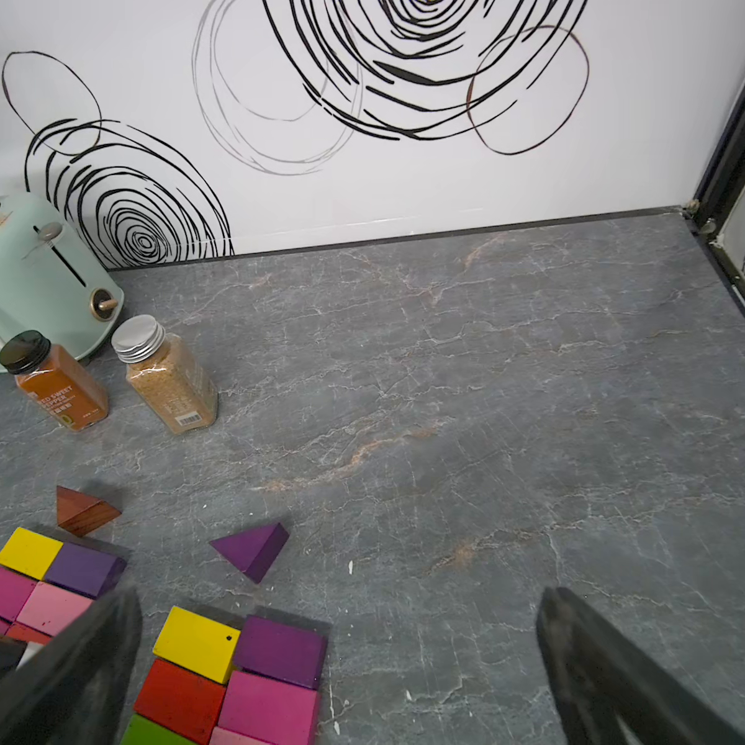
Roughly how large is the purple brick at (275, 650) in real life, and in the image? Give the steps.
True size ~ 6.2 cm
Edge pixels: (238, 640), (323, 663)
Size in the image = sqrt((323 - 238)**2 + (663 - 640)**2) = 88 px
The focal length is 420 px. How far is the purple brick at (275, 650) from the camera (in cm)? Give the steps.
Depth = focal length * true size / size in the image = 420 * 6.2 / 88 = 29.6 cm
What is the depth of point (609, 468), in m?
0.322
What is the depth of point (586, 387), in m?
0.368
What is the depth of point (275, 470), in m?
0.382
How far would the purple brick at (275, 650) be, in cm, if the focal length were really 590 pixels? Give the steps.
Depth = focal length * true size / size in the image = 590 * 6.2 / 88 = 41.6 cm
